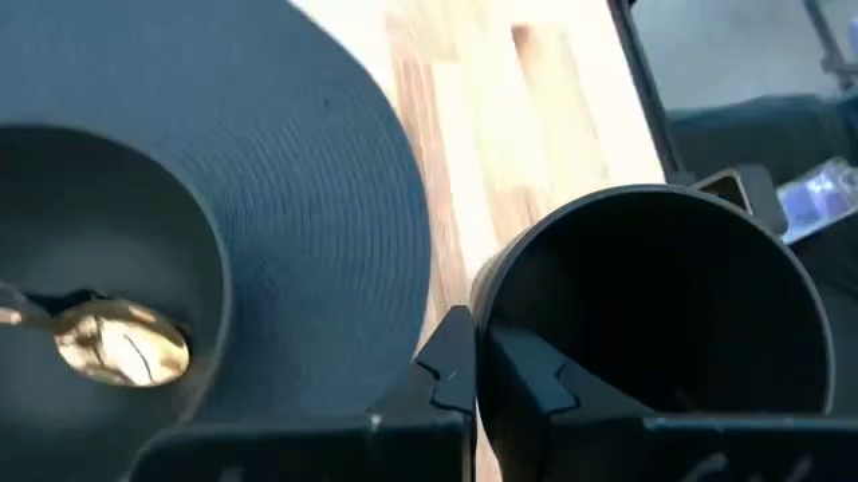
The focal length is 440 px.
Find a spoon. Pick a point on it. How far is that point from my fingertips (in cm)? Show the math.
Where the fingertips would meet: pixel (472, 321), depth: about 11.0 cm
Spoon: pixel (121, 340), depth: about 18.8 cm
Forward = object depth - fingertip depth = 18.8 - 11.0 = 7.8 cm
Right of the fingertips: about -14.7 cm
Down from the fingertips: about 2.3 cm
Total distance = sqrt(forward^2 + right^2 + down^2) = sqrt(7.8^2 + (-14.7)^2 + 2.3^2) = 16.8 cm
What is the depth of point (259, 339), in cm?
22.5
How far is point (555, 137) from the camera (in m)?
0.299
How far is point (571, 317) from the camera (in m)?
0.157
